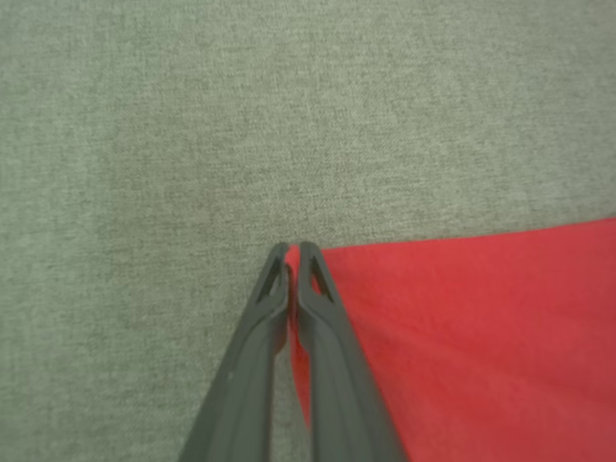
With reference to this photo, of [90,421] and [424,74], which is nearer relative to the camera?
[90,421]

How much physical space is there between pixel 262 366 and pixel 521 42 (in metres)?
0.138

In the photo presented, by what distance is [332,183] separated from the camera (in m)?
0.103

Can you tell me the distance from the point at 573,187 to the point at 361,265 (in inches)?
2.99

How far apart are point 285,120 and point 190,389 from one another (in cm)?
8.4

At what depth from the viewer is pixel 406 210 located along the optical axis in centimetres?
10.4

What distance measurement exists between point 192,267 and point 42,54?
9.0 centimetres

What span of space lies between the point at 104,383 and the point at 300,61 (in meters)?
0.115

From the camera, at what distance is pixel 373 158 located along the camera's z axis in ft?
0.346

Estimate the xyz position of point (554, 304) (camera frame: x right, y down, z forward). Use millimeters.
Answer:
(71, 21, 99)

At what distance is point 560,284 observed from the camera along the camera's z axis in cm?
10.1

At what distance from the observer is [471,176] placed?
0.107 metres

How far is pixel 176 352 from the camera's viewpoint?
92mm

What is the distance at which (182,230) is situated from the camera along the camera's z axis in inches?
3.81

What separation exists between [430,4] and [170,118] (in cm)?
10.1

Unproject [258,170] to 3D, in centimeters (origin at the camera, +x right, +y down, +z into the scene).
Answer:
(-1.5, -1.9, 10.1)

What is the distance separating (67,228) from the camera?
9.4 centimetres

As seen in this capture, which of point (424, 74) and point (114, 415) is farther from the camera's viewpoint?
point (424, 74)

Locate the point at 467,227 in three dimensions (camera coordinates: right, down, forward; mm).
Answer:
(48, -1, 104)

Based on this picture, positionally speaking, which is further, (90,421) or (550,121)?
(550,121)

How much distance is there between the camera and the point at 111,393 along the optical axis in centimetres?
8.9
